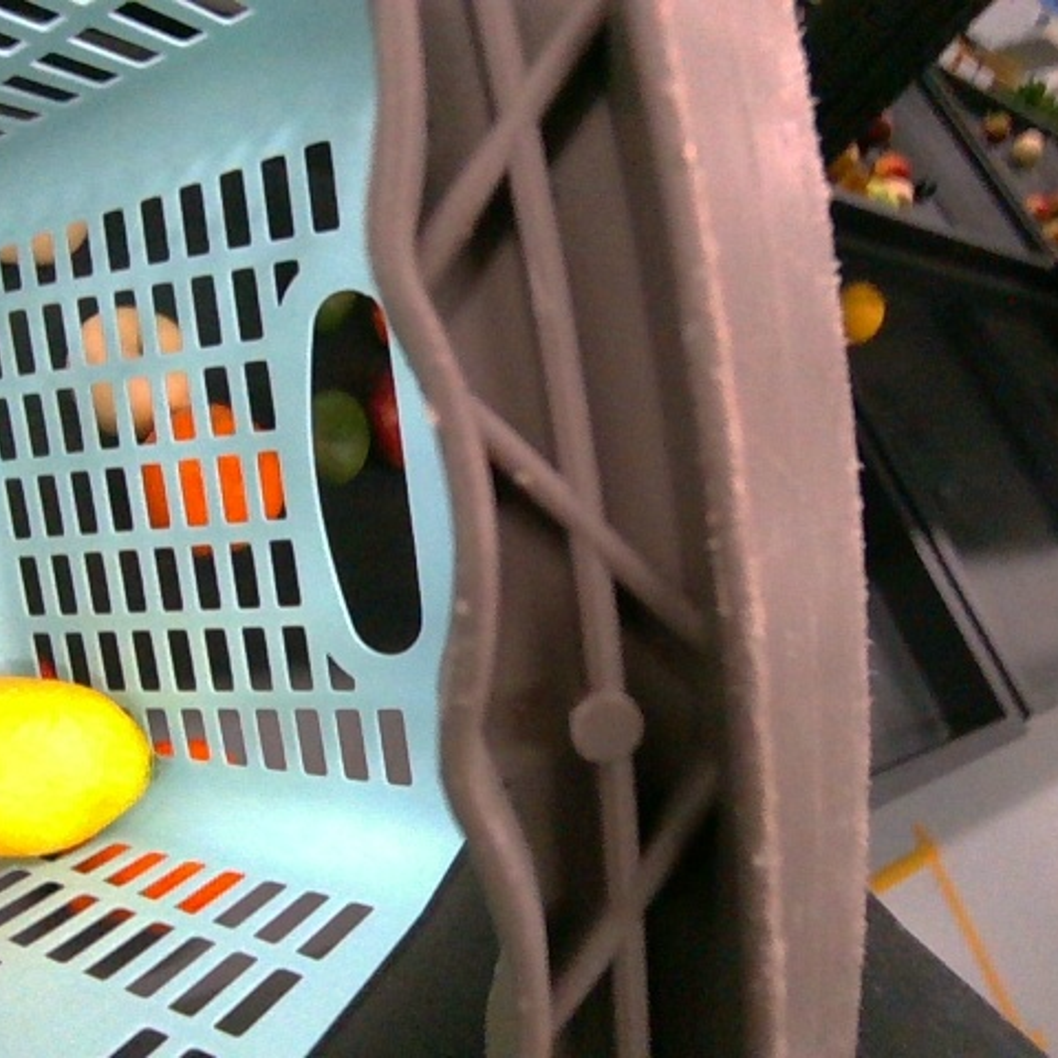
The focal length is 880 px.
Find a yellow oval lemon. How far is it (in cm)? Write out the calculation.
Position in the image: (3, 765)
Edges: (5, 675), (5, 858)
Size in pixels = 858 - 675 = 183 px
Actual size: about 5.5 cm
Distance from the camera = focal length * actual size / size in pixels = 880 * 5.5 / 183 = 26.4 cm
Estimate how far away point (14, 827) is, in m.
0.262
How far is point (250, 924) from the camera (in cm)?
24.3
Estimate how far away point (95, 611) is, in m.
0.304
